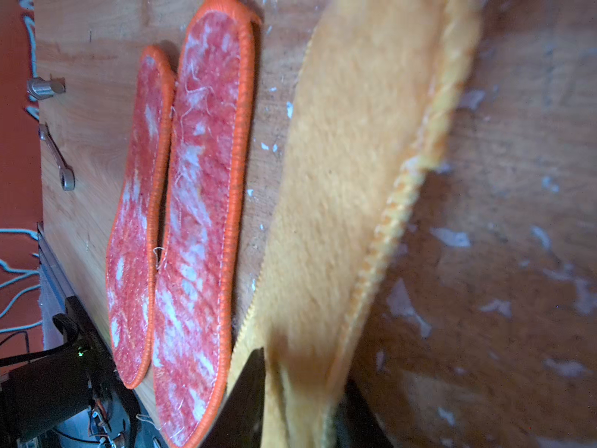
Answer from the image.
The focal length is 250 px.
Someone sees this photo reflected in a mirror. Which half, right or left, should they look at to find the insole @ (130, 273)? Answer in JSON.
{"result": "right"}

Where would the small wrench @ (66, 173) land, bottom or top, once the image is given a quarter-turn clockwise? Answer in JSON.
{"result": "top"}

To slide the insole @ (130, 273) away from the centre of the photo, which side of it should you push on, left or right? Answer in JSON.
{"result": "right"}

